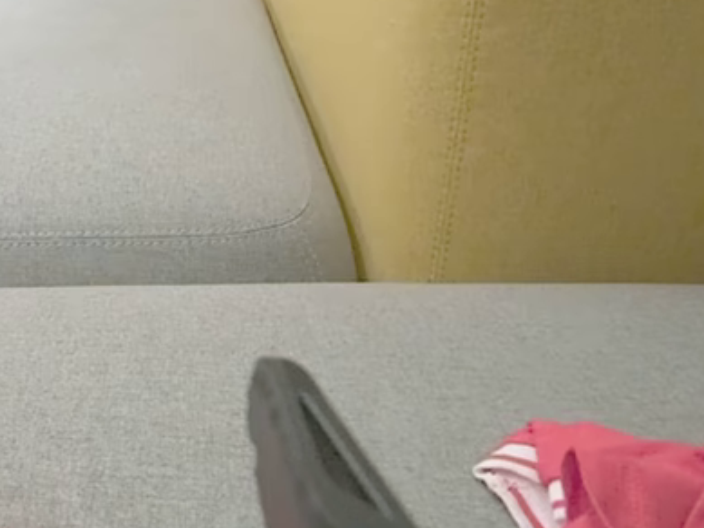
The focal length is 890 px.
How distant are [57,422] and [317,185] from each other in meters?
0.41

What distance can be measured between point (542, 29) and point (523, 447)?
279 mm

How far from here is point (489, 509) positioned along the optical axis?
0.32 meters

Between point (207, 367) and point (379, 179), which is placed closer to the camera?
point (207, 367)

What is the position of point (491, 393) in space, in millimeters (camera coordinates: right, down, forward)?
(53, 53, 393)

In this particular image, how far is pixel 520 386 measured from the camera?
0.40 m

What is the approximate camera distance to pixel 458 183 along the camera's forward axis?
0.59m

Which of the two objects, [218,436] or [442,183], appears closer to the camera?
[218,436]

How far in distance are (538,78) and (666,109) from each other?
0.07m

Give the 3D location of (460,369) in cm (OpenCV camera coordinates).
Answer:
(4.3, 4.5, 40.8)

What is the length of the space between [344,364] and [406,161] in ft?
0.83

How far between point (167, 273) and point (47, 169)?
0.13 metres

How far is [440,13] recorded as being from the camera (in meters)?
0.57

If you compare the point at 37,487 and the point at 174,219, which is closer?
the point at 37,487

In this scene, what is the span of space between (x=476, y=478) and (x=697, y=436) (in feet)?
0.30

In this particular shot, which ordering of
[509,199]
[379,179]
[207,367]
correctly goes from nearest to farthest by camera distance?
[207,367]
[509,199]
[379,179]

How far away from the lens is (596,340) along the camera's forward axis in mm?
450

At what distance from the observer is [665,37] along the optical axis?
21.62 inches

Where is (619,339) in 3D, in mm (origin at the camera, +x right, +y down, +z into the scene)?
(114, 34, 452)

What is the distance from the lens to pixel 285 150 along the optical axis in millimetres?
748

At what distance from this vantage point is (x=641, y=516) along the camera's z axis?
26.9 centimetres

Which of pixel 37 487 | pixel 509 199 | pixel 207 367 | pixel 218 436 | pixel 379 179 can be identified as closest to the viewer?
pixel 37 487

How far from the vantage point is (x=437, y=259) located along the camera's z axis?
2.041ft
